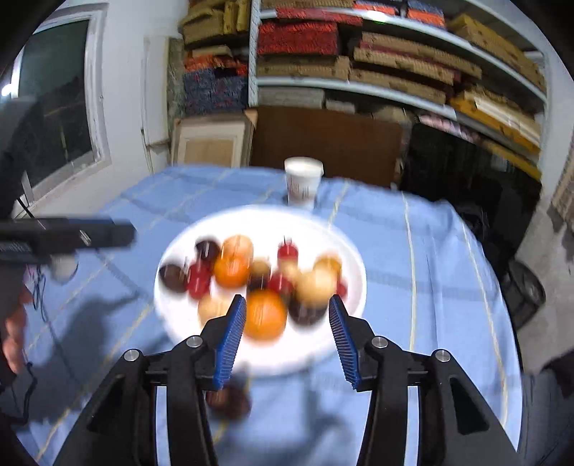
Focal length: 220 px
Q1. With a gradient filter shading the upper part of the frame, which of the paper cup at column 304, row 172 or the cherry tomato at column 198, row 285 receives heavier shading?
A1. the paper cup

Q2. Once the image is turned upside down by a half-turn rotation, is the cherry tomato at column 198, row 285 on the left or right of the paper cup?
A2. right

Q3. Which would leave less of the scene visible when the robot holds it up to its camera, the paper cup or the cherry tomato at column 198, row 285?
A3. the paper cup

Q4. If a label said the cherry tomato at column 198, row 285 is longer than the paper cup, would the label be inaccurate?
A4. yes

Q5. Sweeping your eyes across this photo in one direction, from which side, right or left, should you start so that the cherry tomato at column 198, row 285 is seen before the paper cup?
A5. left

